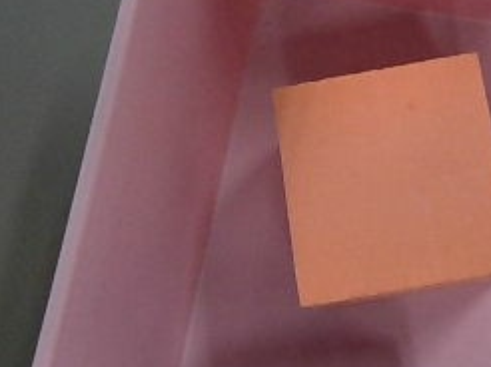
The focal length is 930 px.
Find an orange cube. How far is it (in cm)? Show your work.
Location: (388, 150)
Opposite edges: (372, 72), (410, 288)
Span in pixels = √((410 - 372)² + (288 - 72)²) = 219 px
Actual span ≈ 6.3 cm
Distance from the camera = focal length × actual span / span in pixels = 930 × 6.3 / 219 = 26.8 cm
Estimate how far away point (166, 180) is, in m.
0.28
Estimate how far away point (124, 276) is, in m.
0.26
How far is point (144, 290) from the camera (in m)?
0.27
